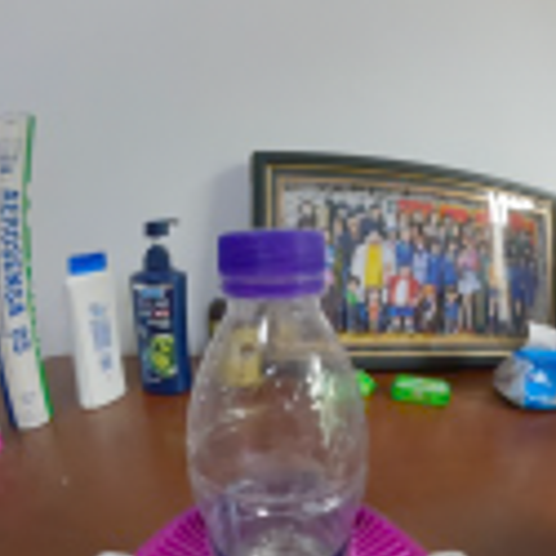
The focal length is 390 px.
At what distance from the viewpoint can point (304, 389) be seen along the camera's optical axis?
0.322 ft

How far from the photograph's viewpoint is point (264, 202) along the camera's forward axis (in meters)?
0.585

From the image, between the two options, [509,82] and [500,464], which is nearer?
[500,464]

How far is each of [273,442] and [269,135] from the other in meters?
0.614

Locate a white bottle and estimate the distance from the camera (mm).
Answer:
(95,326), 453 mm

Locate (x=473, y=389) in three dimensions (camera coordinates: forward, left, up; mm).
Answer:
(532, -306, -162)

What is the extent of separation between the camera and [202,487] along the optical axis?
97 mm

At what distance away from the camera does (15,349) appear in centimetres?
37.6

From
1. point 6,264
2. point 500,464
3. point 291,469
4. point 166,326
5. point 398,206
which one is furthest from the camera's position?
point 398,206

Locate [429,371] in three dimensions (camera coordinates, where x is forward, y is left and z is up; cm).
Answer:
(60.3, -25.4, -14.9)

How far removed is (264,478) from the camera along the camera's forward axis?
3.63 inches

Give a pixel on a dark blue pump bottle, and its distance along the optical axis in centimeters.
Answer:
[162,309], 48.6 centimeters

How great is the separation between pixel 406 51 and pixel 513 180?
1.085 ft

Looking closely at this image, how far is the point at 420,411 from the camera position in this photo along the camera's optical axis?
467 mm

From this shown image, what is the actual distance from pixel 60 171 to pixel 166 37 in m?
0.314

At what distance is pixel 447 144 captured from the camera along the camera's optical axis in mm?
654

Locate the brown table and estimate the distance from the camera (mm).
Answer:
[51,500], 266 mm

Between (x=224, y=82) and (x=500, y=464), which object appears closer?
(x=500, y=464)

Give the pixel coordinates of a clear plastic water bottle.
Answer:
(278, 411)

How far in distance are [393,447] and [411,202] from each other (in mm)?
402

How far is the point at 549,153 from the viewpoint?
2.182ft
